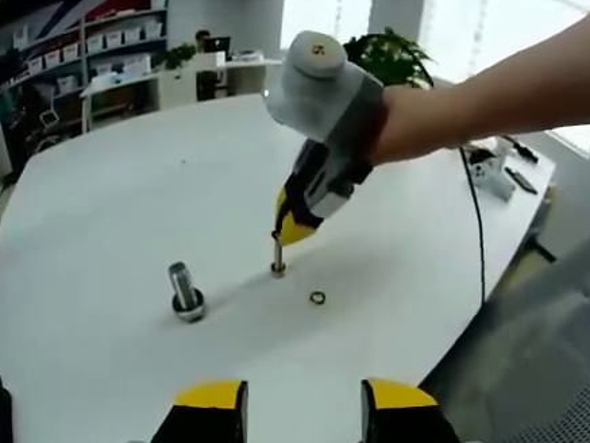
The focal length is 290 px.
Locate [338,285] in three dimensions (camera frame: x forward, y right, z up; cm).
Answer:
(32.7, 5.1, -7.5)

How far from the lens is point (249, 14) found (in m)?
3.954

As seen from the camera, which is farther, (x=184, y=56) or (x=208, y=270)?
(x=184, y=56)

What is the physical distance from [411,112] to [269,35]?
15.059ft

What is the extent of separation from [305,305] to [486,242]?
35.4 centimetres

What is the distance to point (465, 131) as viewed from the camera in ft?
0.590

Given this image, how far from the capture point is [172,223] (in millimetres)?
405

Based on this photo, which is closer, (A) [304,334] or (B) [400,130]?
(B) [400,130]

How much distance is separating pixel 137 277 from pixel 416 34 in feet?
9.014

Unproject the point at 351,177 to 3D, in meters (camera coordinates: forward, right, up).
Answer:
(0.224, 0.045, 0.036)

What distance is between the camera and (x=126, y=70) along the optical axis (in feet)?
8.134

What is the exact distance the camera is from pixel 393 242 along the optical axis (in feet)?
1.320

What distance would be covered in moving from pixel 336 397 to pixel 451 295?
0.207m

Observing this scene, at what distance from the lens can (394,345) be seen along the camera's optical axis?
0.866 ft

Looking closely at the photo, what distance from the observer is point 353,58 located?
34.61 inches

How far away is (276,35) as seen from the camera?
12.030 feet

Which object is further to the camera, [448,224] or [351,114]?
[448,224]

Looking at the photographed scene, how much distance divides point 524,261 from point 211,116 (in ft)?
6.892

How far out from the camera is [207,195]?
473 mm

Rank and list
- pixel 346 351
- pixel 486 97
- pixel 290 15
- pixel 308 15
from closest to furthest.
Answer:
pixel 486 97 < pixel 346 351 < pixel 308 15 < pixel 290 15

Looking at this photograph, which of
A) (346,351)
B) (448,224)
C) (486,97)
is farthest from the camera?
(448,224)

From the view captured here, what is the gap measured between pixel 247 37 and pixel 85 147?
458.3 cm

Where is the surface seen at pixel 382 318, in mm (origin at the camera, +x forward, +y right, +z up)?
(293, 97, -105)
